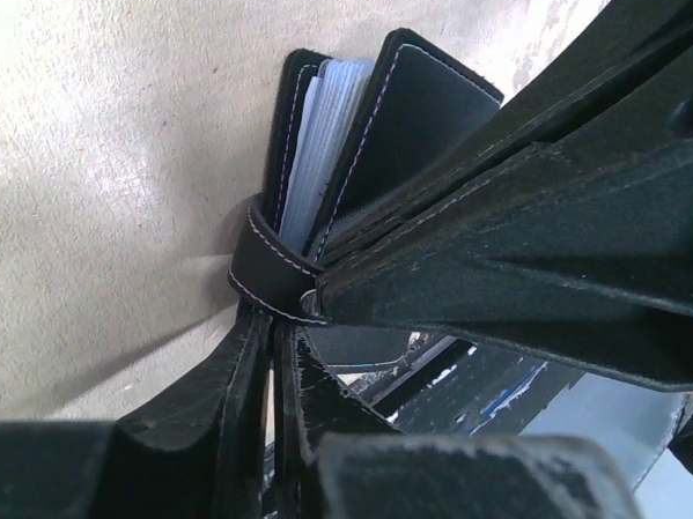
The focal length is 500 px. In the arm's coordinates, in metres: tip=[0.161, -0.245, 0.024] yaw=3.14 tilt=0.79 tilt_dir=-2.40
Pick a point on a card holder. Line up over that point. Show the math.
Card holder: at (414, 115)
Going straight down, the gripper lands at: (238, 303)
Error right in the image ≈ 0.045 m
Error up in the image ≈ 0.061 m
Image right, in the arm's axes = (cos(yaw), sin(yaw)) = (cos(3.14), sin(3.14)) = (-1.000, 0.002)
Image up, in the arm's axes = (-sin(yaw), cos(yaw)) = (-0.002, -1.000)
Move = error right × image right + error up × image up = 0.045 × (-1.000, 0.002) + 0.061 × (-0.002, -1.000) = (-0.045, -0.061) m
Goal = tip + move = (0.161, -0.245) + (-0.045, -0.061) = (0.116, -0.306) m
Length of the move = √((-0.045)² + (-0.061)²) = 0.076 m
Lined up before the move (within 0.02 m)? 0.076 ≥ 0.02, so no
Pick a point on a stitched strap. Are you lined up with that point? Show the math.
Stitched strap: at (265, 266)
Going straight down, the gripper lands at: (238, 303)
Error right in the image ≈ -0.007 m (measured parallel to the ground, though from here the point appears right of the landing spot)
Error up in the image ≈ 0.024 m
Image right, in the arm's axes = (cos(yaw), sin(yaw)) = (cos(3.14), sin(3.14)) = (-1.000, 0.002)
Image up, in the arm's axes = (-sin(yaw), cos(yaw)) = (-0.002, -1.000)
Move = error right × image right + error up × image up = -0.007 × (-1.000, 0.002) + 0.024 × (-0.002, -1.000) = (0.007, -0.024) m
Goal = tip + move = (0.161, -0.245) + (0.007, -0.024) = (0.168, -0.269) m
Length of the move = √(0.007² + (-0.024)²) = 0.025 m
Lined up (within 0.02 m)? 0.025 ≥ 0.02, so no
